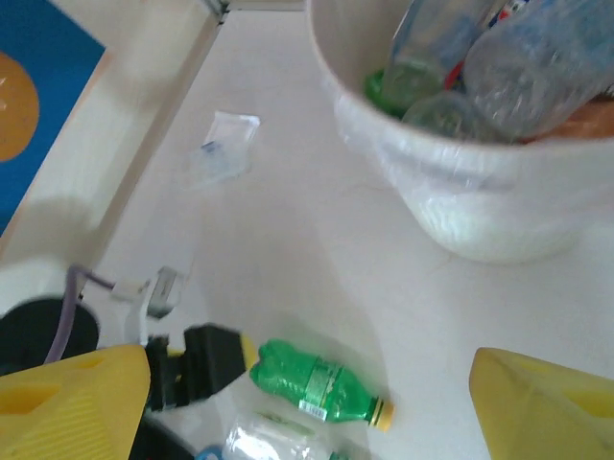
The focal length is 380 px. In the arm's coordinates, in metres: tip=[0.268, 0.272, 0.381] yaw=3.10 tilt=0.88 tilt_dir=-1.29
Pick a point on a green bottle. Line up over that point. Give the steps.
Green bottle: pixel (318, 385)
Going straight down, the gripper lands at: (428, 369)
Error right in the image ≈ -0.109 m
Error up in the image ≈ -0.018 m
Image right, in the arm's axes = (cos(yaw), sin(yaw)) = (cos(3.10), sin(3.10)) = (-0.999, 0.042)
Image up, in the arm's axes = (-sin(yaw), cos(yaw)) = (-0.042, -0.999)
Move = error right × image right + error up × image up = -0.109 × (-0.999, 0.042) + (-0.018) × (-0.042, -0.999) = (0.110, 0.013) m
New position = tip + move = (0.268, 0.272) + (0.110, 0.013) = (0.378, 0.285) m
Length of the move = √(0.110² + 0.013²) = 0.111 m
Already lined up (within 0.02 m)? 0.111 ≥ 0.02, so no
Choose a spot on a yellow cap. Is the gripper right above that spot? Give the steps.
Yellow cap: pixel (385, 407)
Going straight down, the gripper lands at: (428, 369)
Error right in the image ≈ -0.047 m
Error up in the image ≈ -0.039 m
Image right, in the arm's axes = (cos(yaw), sin(yaw)) = (cos(3.10), sin(3.10)) = (-0.999, 0.042)
Image up, in the arm's axes = (-sin(yaw), cos(yaw)) = (-0.042, -0.999)
Move = error right × image right + error up × image up = -0.047 × (-0.999, 0.042) + (-0.039) × (-0.042, -0.999) = (0.049, 0.037) m
New position = tip + move = (0.268, 0.272) + (0.049, 0.037) = (0.317, 0.309) m
Length of the move = √(0.049² + 0.037²) = 0.061 m
Lined up (within 0.02 m)? 0.061 ≥ 0.02, so no
